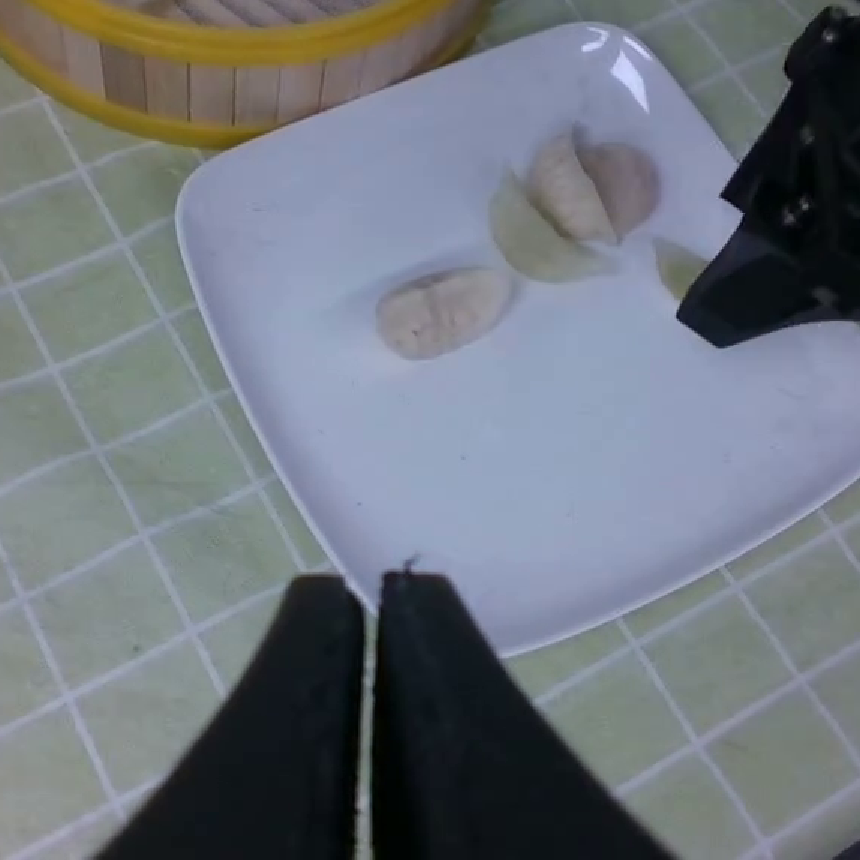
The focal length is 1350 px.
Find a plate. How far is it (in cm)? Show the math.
Position in the image: (561, 465)
Endpoints: (412, 81), (668, 593)
Size in pixels = sqrt((668 - 412)^2 + (593 - 81)^2) = 572 px
Real size ≈ 23.6 cm
Depth = focal length * real size / size in pixels = 1350 * 23.6 / 572 = 55.7 cm
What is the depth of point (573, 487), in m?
0.522
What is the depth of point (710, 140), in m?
0.578
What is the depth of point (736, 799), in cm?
47.8
